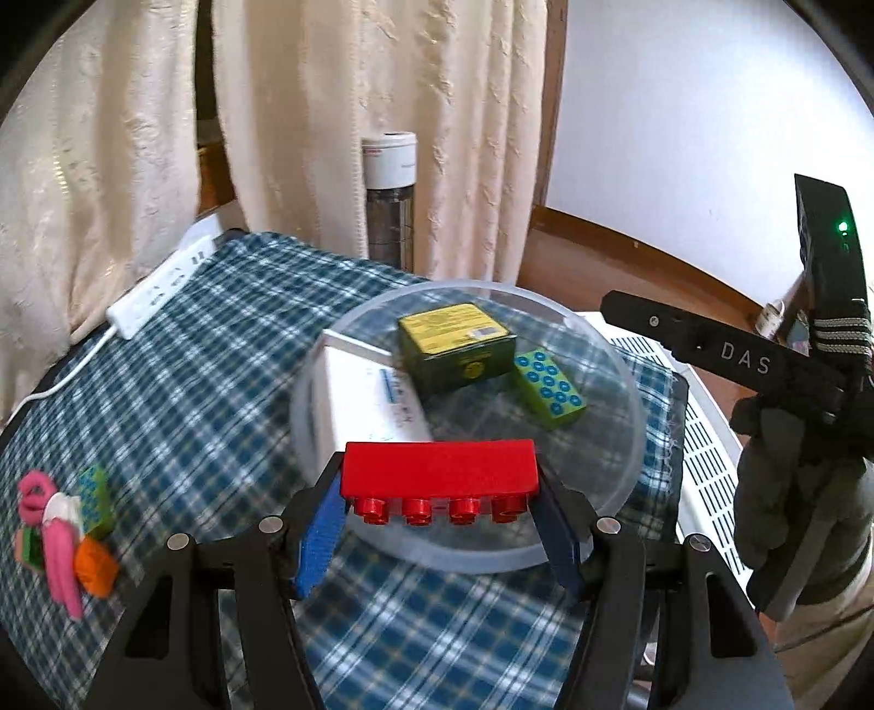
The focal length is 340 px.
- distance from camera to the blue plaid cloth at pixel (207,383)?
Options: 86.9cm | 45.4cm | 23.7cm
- 23.7cm
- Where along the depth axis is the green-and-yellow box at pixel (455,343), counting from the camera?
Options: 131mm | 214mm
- 214mm
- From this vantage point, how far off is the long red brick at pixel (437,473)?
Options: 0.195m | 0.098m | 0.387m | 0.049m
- 0.098m
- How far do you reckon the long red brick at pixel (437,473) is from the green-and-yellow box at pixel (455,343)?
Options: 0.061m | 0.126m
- 0.126m
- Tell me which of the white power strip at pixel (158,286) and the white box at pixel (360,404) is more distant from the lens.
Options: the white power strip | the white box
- the white power strip
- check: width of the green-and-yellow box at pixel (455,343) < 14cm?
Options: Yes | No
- Yes
